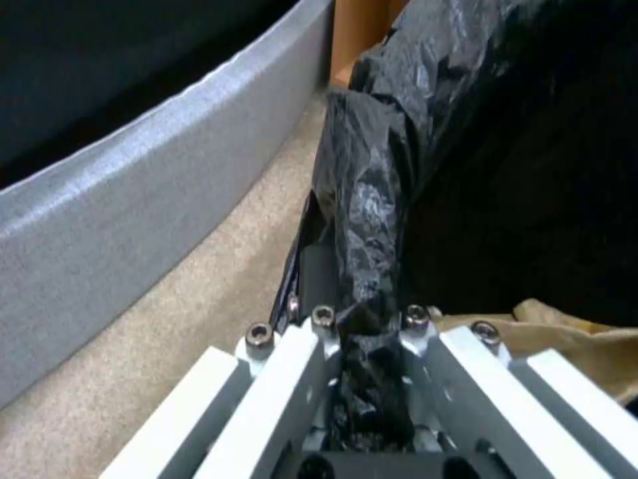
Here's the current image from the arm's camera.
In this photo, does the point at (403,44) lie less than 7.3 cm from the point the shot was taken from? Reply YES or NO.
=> NO
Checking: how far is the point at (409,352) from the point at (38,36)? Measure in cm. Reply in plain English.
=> The straight-line distance between the point at (409,352) and the point at (38,36) is 39.8 cm.
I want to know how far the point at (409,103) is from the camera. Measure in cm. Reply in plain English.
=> The distance between the lens and the point at (409,103) is 12.8 cm.
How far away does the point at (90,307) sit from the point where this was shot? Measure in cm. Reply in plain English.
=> Seen from the camera, the point at (90,307) lies at a depth of 41.9 cm.
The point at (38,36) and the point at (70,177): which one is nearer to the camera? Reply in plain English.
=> Looking at the point at (38,36) and the point at (70,177), what sits nearer the lens is the point at (38,36).
